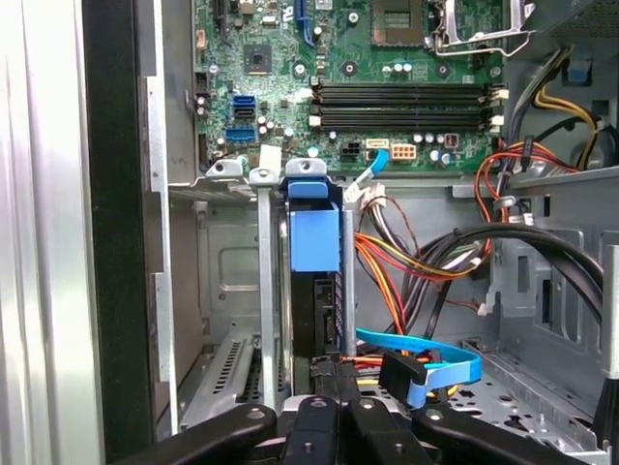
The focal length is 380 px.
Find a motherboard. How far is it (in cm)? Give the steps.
Position in the image: (336, 81)
Edges: (195, 86), (500, 86)
Apparent size = 500 - 195 = 305 px
Actual size ~ 23.2 cm
Distance = focal length * actual size / apparent size = 380 * 23.2 / 305 = 28.9 cm
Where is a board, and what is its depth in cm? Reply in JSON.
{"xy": [226, 43], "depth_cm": 28.7}
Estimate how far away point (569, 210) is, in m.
0.237
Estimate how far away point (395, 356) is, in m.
0.135
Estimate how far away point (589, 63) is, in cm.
31.7
